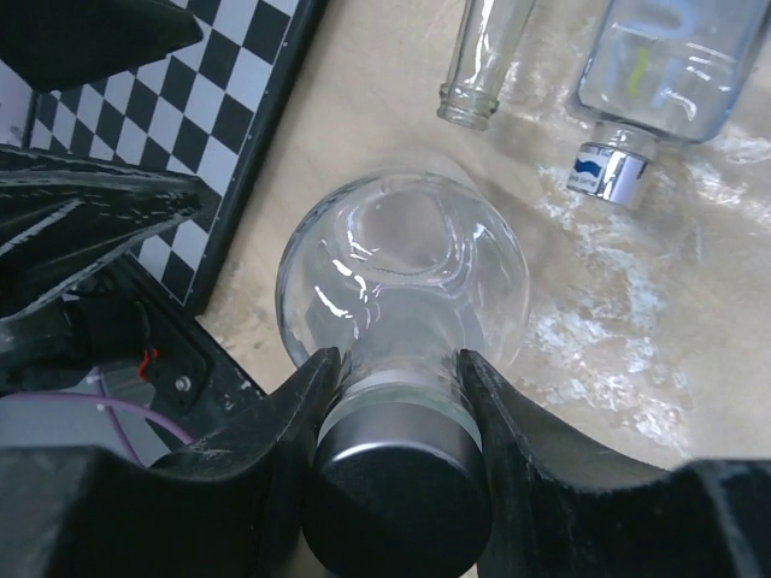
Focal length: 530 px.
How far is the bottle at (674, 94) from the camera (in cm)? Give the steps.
Actual size ≈ 6.1 cm
Endpoints: (587, 60), (727, 115)
Size in pixels = √((727 - 587)² + (115 - 60)²) = 150 px
Depth = focal length × actual size / size in pixels = 530 × 6.1 / 150 = 21.6 cm
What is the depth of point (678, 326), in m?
0.281
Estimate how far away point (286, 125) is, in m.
0.400
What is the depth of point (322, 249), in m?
0.164
